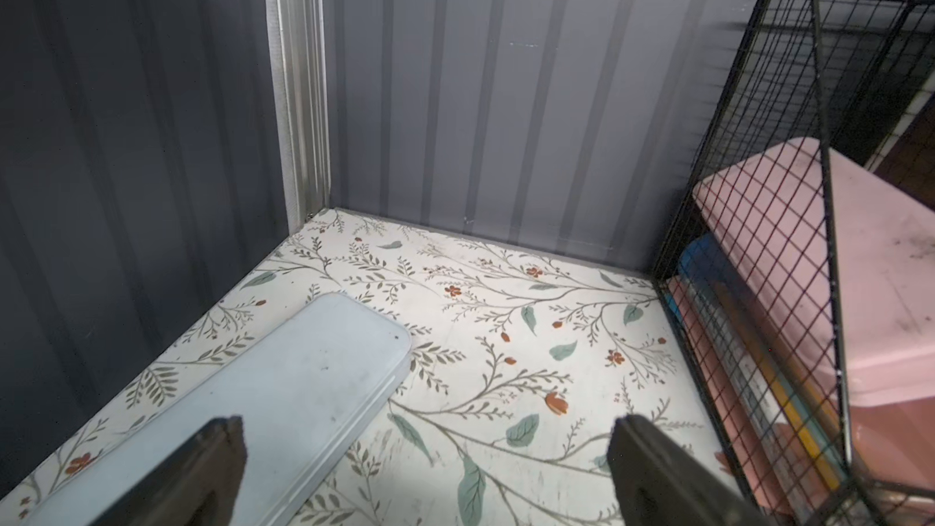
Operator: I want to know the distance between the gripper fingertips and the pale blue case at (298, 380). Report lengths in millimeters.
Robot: 173
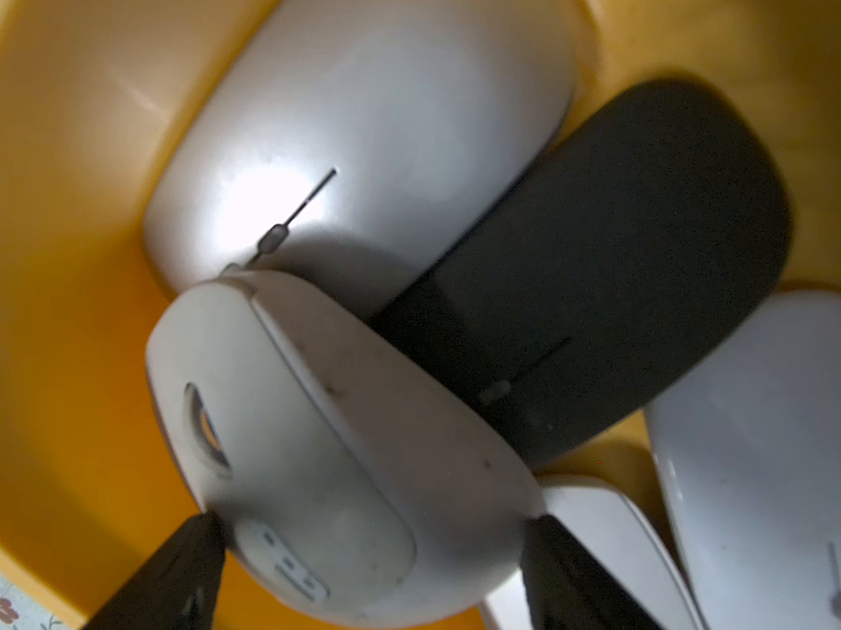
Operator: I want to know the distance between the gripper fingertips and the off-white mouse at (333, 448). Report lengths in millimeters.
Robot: 31
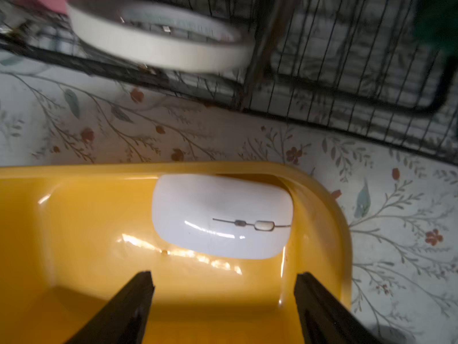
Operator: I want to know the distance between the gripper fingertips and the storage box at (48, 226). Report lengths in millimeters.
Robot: 176
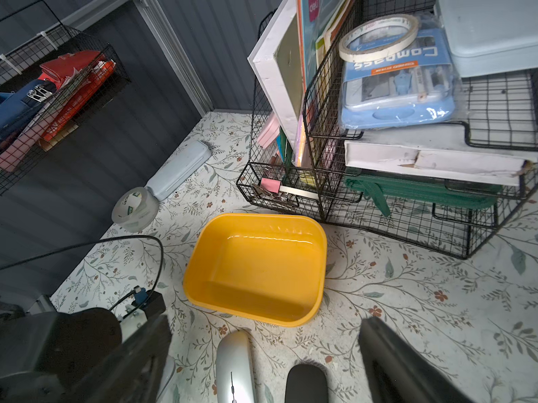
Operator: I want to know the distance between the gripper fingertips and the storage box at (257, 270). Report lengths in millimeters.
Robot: 347
